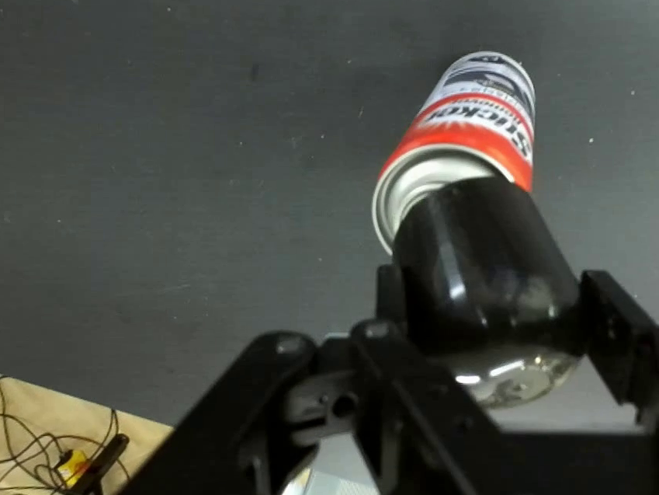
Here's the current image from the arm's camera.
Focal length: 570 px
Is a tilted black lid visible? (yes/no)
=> yes
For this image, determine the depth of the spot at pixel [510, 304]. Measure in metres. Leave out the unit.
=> 0.138
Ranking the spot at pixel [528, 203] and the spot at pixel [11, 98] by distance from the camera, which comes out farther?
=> spot at pixel [11, 98]
